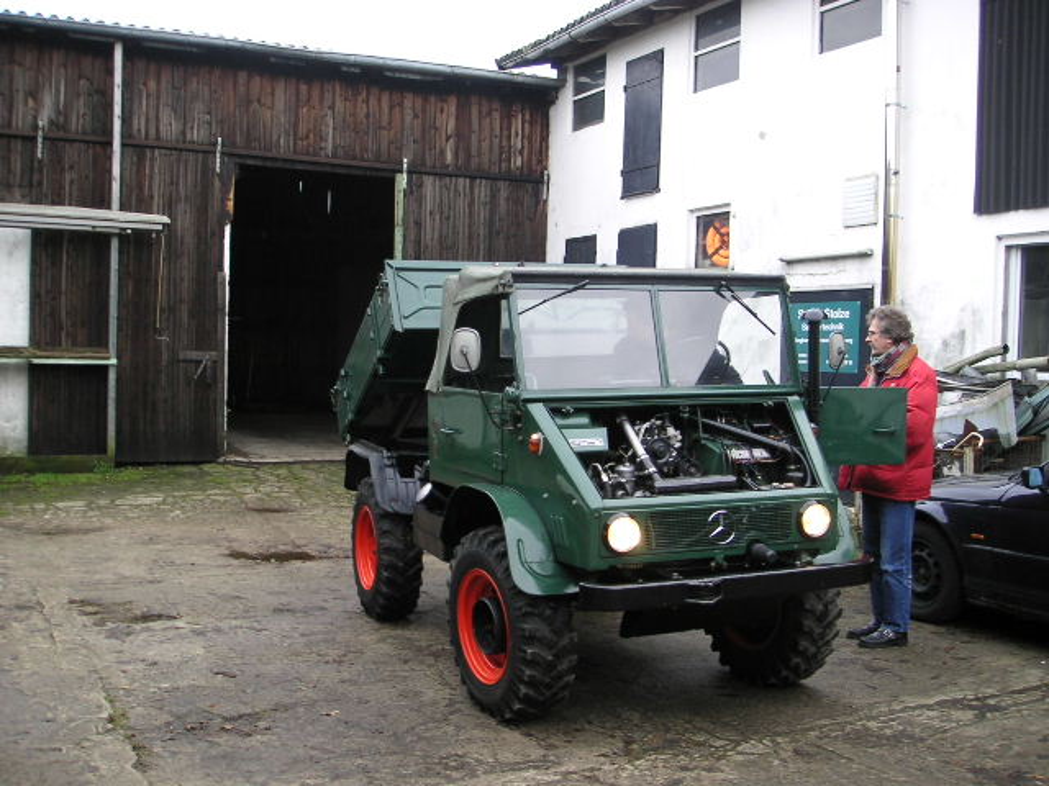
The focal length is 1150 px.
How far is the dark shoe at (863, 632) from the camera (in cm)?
630.0
